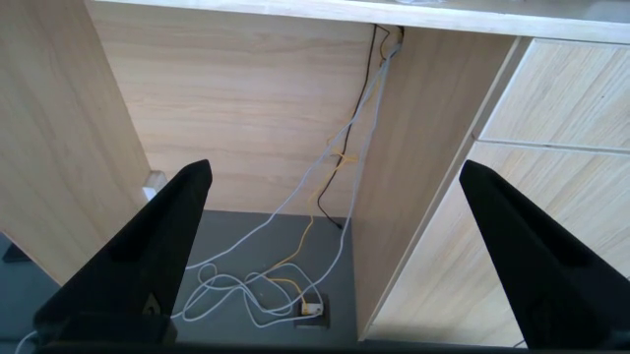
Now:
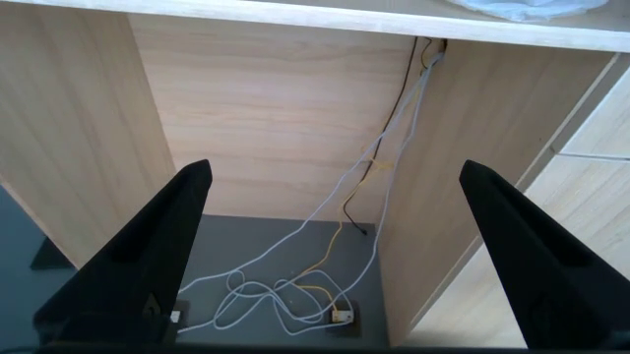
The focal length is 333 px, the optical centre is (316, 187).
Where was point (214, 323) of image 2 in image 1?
[183, 314]
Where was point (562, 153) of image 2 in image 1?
[481, 140]
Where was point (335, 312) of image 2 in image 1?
[304, 304]
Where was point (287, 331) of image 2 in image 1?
[256, 324]
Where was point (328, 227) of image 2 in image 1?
[299, 221]
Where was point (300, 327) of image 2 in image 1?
[269, 320]
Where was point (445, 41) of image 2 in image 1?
[402, 32]
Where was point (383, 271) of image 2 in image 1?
[354, 265]
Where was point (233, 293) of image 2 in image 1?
[204, 286]
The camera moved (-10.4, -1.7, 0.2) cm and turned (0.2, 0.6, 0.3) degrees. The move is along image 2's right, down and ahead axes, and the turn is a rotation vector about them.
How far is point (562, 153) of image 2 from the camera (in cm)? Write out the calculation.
Match in image 1: (481, 140)
Lens distortion: small
With the camera's turn undone = (481, 140) rotated by (-0.2, -0.6, -0.3) degrees = (476, 141)
Disparity in x = 476 - 562 = -86 px
Pixels from centre = 476 - 316 = 160 px
Depth = (focal length × move right - pixels from centre × move ahead) / disparity = (333 × (-10.4) - 160 × 0.2) / (-86) = (-3463.2 - 32) / (-86) = -3495.2 / (-86) = 40.6 cm
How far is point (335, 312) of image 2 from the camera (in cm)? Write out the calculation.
Match in image 1: (304, 304)
Lens distortion: small
With the camera's turn undone = (304, 304) rotated by (-0.2, -0.6, -0.3) degrees = (301, 305)
Disparity in x = 301 - 335 = -34 px
Pixels from centre = 301 - 316 = -15 px
Depth = (focal length × move right - pixels from centre × move ahead) / disparity = (333 × (-10.4) - (-15) × 0.2) / (-34) = (-3463.2 - (-3)) / (-34) = -3460.2 / (-34) = 101.8 cm
